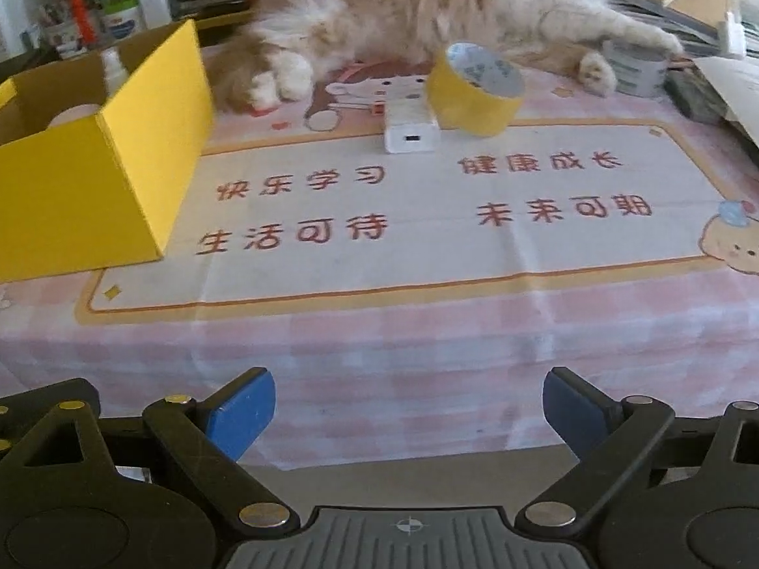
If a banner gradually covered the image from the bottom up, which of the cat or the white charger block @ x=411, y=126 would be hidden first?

the white charger block

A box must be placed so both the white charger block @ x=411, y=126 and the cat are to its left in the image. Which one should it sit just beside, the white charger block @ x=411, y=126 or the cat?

the cat

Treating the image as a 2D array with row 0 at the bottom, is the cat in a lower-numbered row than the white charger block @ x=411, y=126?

no

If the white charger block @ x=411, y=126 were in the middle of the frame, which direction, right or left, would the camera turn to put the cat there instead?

right

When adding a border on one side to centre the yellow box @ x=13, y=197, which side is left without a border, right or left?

right

